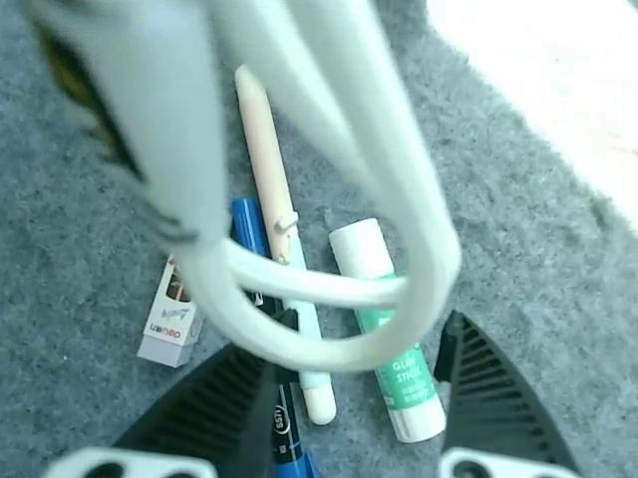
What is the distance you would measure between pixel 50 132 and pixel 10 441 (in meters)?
0.123

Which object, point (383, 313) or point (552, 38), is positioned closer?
point (383, 313)

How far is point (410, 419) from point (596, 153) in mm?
134

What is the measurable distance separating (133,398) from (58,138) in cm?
10.9

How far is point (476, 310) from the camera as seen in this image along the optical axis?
182 millimetres

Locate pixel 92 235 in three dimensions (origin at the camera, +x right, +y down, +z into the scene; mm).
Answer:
(-95, -2, 181)

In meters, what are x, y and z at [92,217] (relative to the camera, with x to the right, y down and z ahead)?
(-0.096, -0.009, 0.181)

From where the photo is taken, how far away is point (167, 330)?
6.42 inches

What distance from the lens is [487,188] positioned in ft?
0.614

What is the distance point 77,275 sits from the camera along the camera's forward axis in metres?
0.179

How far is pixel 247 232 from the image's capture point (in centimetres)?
17.5

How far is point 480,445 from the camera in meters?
0.079

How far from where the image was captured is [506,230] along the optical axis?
0.186 m

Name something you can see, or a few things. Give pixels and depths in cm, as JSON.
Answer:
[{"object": "blue pen", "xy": [250, 233], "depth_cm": 17.5}, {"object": "green-labelled glue stick", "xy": [399, 368], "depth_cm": 16.2}, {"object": "small eraser box", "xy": [168, 319], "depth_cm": 16.3}, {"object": "cream pen", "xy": [263, 160], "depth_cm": 17.5}]

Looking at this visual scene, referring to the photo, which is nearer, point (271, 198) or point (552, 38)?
point (271, 198)

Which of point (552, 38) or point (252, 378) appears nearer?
point (252, 378)

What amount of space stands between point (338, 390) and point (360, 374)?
0.011m

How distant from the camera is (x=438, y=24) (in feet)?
0.633
